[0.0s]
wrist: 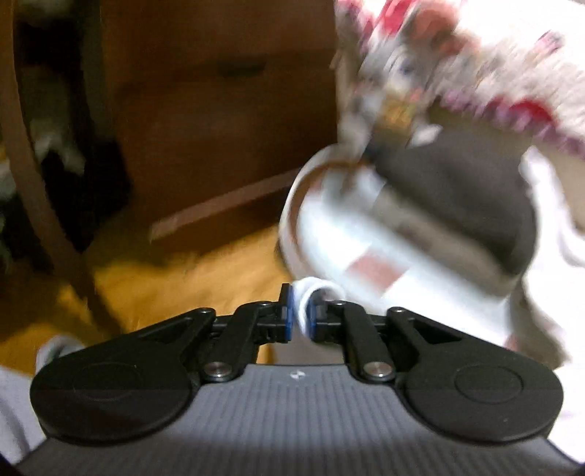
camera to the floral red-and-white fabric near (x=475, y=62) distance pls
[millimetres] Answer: Approx. 436 millimeters.
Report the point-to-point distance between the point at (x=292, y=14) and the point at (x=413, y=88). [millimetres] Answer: Approx. 338 millimeters.
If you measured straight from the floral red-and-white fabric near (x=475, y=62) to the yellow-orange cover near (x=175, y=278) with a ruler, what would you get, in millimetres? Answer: Approx. 735 millimeters.
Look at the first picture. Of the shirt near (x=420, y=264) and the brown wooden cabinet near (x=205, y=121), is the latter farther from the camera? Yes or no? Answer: No.
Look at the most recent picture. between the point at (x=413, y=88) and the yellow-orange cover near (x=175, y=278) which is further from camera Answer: The point at (x=413, y=88).
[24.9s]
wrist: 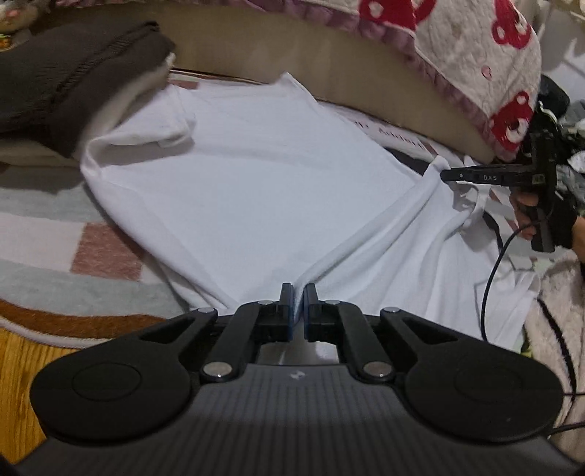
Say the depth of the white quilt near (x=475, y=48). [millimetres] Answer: Approx. 493 millimeters.
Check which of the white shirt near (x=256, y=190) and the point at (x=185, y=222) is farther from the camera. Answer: The white shirt near (x=256, y=190).
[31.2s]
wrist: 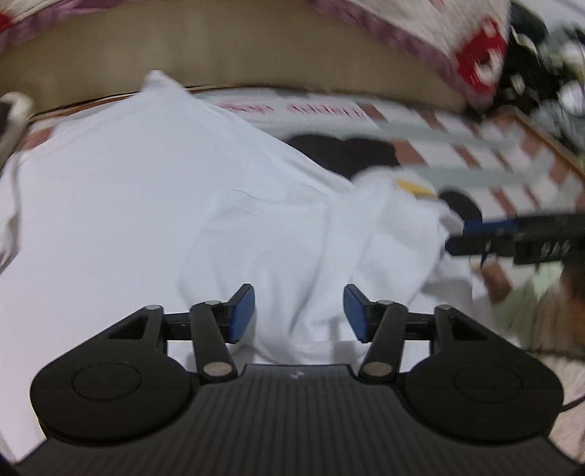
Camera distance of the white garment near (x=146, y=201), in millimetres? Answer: Approx. 253 millimeters.
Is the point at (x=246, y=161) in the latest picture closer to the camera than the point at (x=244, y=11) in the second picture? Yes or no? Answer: Yes.
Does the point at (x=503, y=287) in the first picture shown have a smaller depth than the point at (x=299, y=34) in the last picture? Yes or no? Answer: Yes.
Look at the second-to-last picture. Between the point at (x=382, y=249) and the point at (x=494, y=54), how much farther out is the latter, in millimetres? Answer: Approx. 262 millimeters.
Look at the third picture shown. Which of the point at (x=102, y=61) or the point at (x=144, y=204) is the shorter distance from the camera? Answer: The point at (x=144, y=204).
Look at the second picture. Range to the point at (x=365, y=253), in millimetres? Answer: Approx. 224 millimeters.
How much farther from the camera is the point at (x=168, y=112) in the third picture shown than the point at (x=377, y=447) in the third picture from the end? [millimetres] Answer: 320 millimeters.
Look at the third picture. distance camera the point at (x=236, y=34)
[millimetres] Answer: Approx. 375 millimeters.
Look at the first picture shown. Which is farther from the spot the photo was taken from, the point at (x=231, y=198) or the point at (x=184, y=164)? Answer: The point at (x=231, y=198).
